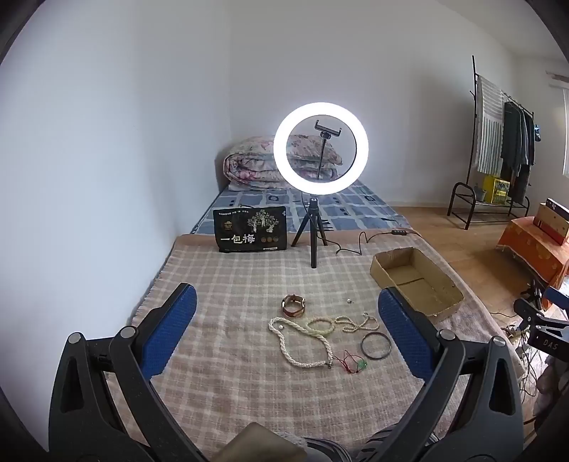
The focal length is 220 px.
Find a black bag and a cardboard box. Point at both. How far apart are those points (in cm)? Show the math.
Black bag: pixel (255, 228), depth ≈ 69.6 cm
Cardboard box: pixel (429, 291), depth ≈ 49.7 cm
Offset in the image plane ≈ 53.0 cm
Depth offset = 69.6 - 49.7 = 19.9 cm
Distance = √(offset in the image plane² + depth offset²) = √(53.0² + 19.9²) = 56.6 cm
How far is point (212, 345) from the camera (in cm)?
38.7
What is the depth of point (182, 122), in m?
0.746
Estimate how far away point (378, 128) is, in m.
1.656
